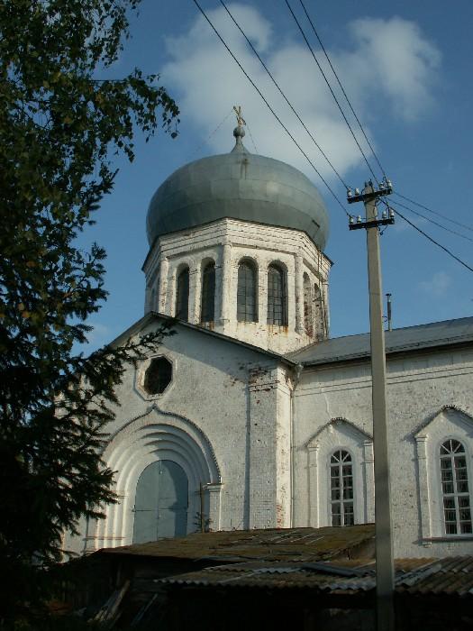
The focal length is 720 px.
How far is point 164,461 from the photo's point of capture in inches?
629

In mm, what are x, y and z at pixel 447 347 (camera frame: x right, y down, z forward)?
(4100, 622, 13930)

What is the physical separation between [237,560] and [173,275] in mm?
10772

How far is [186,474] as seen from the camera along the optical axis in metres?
15.6

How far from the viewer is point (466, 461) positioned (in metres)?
13.2

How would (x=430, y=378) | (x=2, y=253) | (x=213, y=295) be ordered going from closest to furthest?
(x=2, y=253) < (x=430, y=378) < (x=213, y=295)

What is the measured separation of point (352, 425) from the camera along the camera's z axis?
14453mm

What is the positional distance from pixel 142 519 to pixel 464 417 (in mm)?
7171

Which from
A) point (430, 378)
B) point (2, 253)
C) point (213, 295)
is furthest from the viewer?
point (213, 295)

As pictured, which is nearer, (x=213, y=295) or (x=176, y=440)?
(x=176, y=440)

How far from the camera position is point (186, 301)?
19781 millimetres

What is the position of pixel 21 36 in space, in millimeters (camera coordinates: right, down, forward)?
(-2104, -2725, 7000)

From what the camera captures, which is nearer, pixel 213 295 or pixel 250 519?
pixel 250 519

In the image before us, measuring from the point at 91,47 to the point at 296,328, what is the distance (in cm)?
1165

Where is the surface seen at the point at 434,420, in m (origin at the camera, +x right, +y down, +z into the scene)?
(3.78, 2.00, 13.67)

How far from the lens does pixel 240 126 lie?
2275 cm

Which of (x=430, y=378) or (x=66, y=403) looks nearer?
(x=66, y=403)

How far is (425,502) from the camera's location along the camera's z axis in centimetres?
1318

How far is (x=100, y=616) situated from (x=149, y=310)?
1073 cm

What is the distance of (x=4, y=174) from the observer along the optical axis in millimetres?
6484

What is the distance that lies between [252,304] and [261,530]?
7130mm

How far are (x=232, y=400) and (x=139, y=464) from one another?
9.31 ft

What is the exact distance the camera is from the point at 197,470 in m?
15.3
